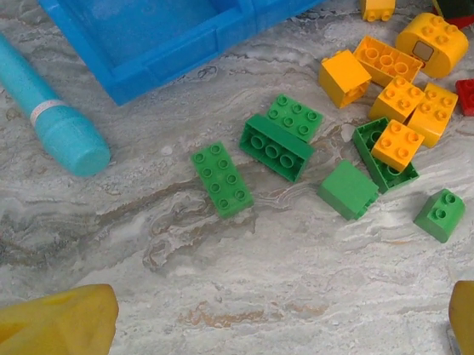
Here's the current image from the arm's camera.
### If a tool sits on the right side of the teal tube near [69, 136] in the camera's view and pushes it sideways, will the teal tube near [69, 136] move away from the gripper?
yes

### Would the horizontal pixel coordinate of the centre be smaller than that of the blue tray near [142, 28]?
no

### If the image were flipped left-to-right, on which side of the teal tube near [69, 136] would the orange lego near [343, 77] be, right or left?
left

